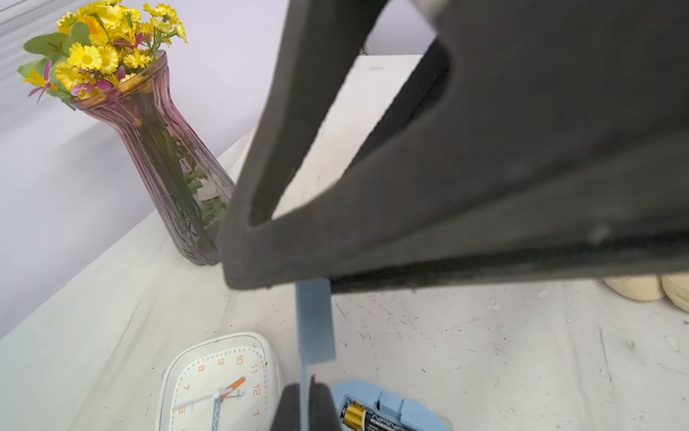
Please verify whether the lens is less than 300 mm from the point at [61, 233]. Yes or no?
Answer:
No
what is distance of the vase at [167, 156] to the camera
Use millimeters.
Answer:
That's 347 mm.
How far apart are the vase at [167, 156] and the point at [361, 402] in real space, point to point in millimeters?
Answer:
They're about 280 mm apart.
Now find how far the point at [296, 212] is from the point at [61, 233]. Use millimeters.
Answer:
Looks like 580 mm.
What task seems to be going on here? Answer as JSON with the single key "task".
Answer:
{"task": "handling a blue piece above a blue item with an open battery compartment"}
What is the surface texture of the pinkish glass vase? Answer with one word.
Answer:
Ribbed
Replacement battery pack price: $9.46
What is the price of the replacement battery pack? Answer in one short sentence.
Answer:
The replacement battery pack costs $9.46.
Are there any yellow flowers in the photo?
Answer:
Yes, there are yellow flowers in the photo.
